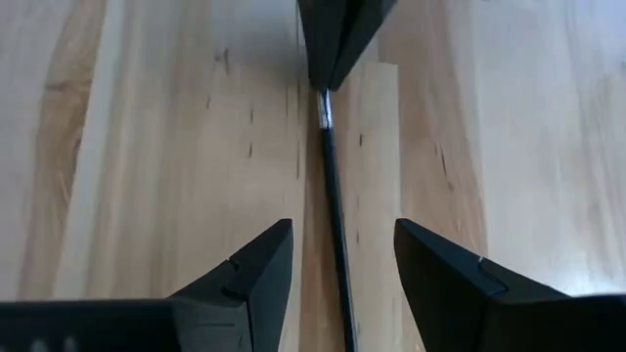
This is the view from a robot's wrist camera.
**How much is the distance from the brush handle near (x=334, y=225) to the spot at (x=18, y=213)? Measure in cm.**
The distance is about 11.5 centimeters.

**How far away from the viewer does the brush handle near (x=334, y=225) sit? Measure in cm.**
13.3 centimeters from the camera.

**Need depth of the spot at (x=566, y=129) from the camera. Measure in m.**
Approximately 0.169 meters.

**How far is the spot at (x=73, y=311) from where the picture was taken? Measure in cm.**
It's 3.4 centimeters away.

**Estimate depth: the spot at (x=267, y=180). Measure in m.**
It's 0.131 meters away.

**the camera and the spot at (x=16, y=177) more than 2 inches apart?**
yep

